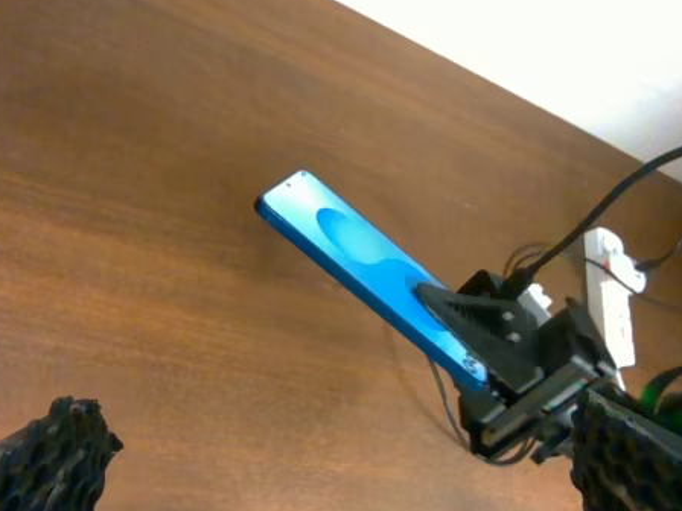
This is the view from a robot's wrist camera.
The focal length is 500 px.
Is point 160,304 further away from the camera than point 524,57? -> Nope
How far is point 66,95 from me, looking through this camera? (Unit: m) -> Roughly 0.451 m
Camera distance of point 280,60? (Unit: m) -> Roughly 0.585 m
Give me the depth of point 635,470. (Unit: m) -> Roughly 0.077 m
